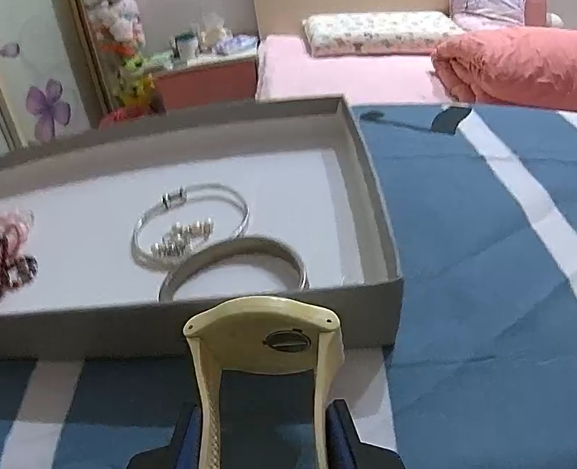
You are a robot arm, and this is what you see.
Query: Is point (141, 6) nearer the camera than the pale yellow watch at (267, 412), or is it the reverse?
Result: pale yellow watch at (267, 412)
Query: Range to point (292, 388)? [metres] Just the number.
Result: 0.158
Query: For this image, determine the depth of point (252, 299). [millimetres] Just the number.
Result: 127
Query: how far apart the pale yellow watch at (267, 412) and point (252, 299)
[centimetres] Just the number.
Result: 5.1
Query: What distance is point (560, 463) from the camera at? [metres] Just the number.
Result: 0.117
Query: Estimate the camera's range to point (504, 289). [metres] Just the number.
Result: 0.188
